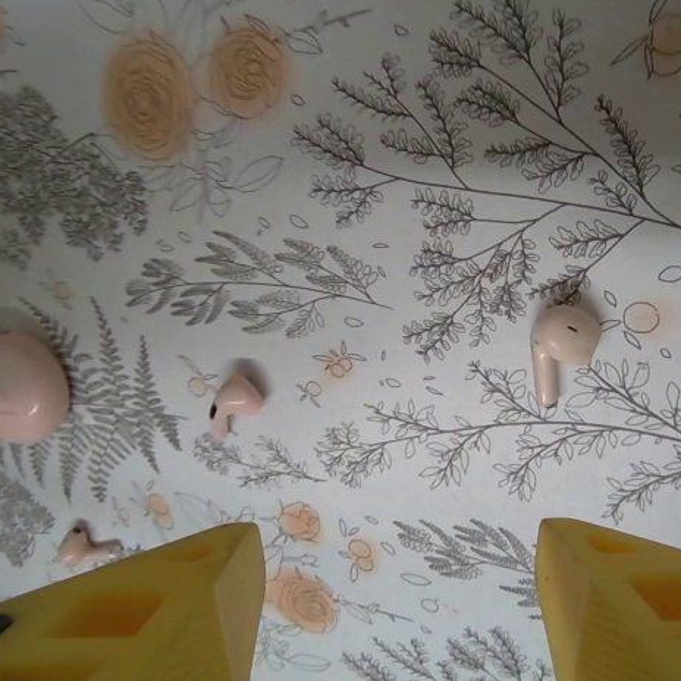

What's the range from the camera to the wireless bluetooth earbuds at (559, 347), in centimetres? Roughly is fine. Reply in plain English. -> The wireless bluetooth earbuds at (559, 347) have a depth from the camera of 15 centimetres.
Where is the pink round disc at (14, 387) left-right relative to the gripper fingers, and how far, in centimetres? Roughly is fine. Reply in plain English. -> I need to move sideways to line up with the pink round disc at (14, 387), and the move is 16 centimetres left.
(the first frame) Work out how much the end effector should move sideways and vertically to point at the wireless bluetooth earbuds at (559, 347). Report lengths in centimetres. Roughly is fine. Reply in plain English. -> You point straight at the wireless bluetooth earbuds at (559, 347) after moving 4 centimetres right and 0 centimetres up.
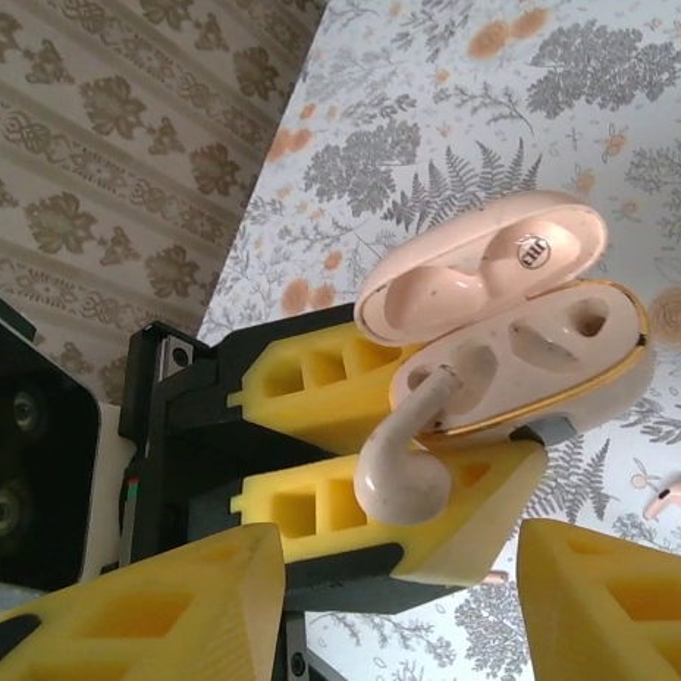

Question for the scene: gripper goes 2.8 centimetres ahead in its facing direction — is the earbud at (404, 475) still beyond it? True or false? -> false
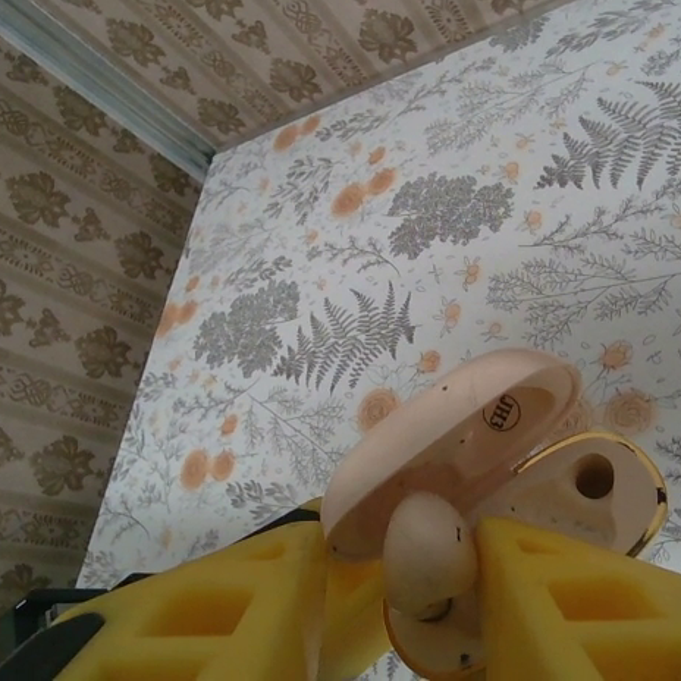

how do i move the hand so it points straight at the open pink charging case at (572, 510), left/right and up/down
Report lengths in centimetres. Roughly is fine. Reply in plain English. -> Centering the claw on the open pink charging case at (572, 510) means moving it 3 centimetres right and 0 centimetres up.
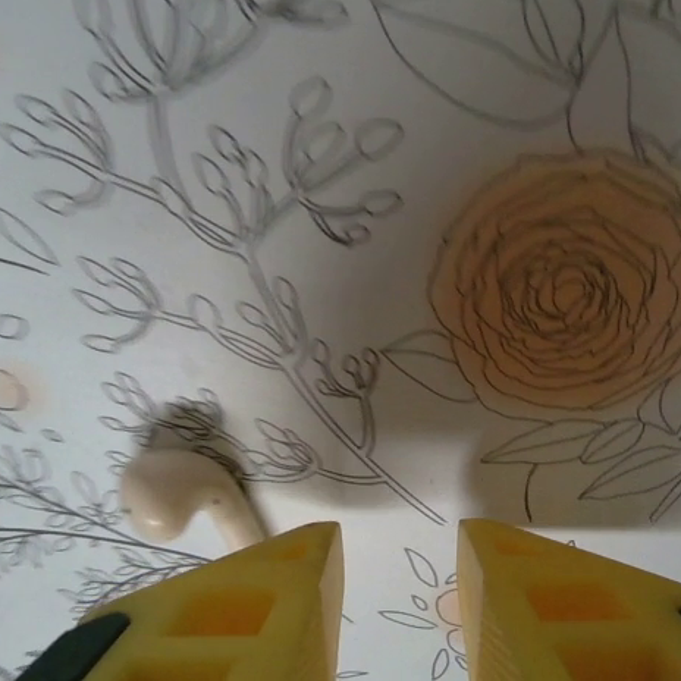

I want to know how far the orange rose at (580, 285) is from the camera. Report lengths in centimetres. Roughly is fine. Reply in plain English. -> The image puts the orange rose at (580, 285) at a depth of 8 centimetres.
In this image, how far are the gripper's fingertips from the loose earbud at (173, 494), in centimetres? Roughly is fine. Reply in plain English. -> Distance from the fingertips to the loose earbud at (173, 494): 4 centimetres.
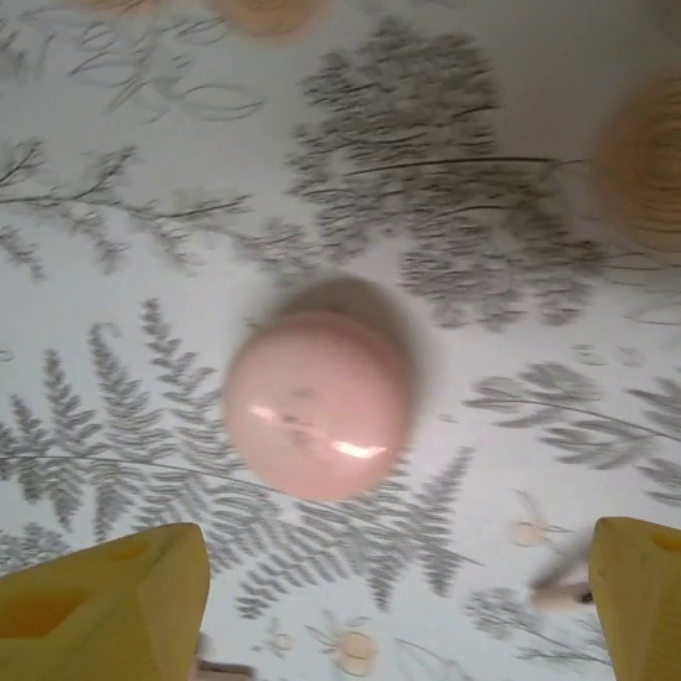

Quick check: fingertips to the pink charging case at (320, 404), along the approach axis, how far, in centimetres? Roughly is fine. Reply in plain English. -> Looking down the gripper's axis, the fingertips are behind the pink charging case at (320, 404) by 5 centimetres.
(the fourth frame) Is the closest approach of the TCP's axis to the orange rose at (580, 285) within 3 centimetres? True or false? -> false
